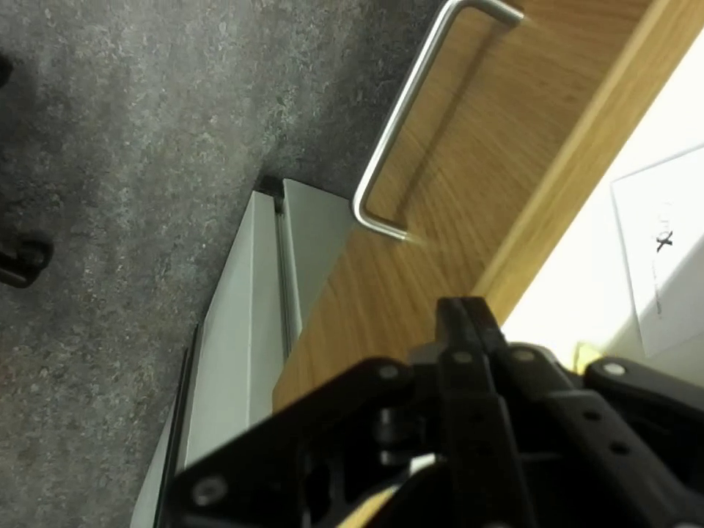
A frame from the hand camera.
1. At what distance from the camera does the point at (185, 378) appear? Use inches. Answer in JSON.
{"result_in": 36.7}
2. Roughly how far is the point at (115, 433) from the point at (31, 271) in the actual scene? Use inches. Answer in JSON.
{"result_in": 18.6}
3. Find the distance between the point at (56, 463) and the camera. Use inches. Answer in JSON.
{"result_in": 51.5}
4. The point at (312, 240) — depth? Use inches. Answer in JSON.
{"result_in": 32.6}
5. For the log: distance between the point at (0, 498) and the point at (56, 463)? Use inches. Answer in JSON.
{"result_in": 7.1}
6. Who's closer to the camera, the point at (115, 433) or the point at (650, 409)? Answer in JSON.
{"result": "point at (650, 409)"}
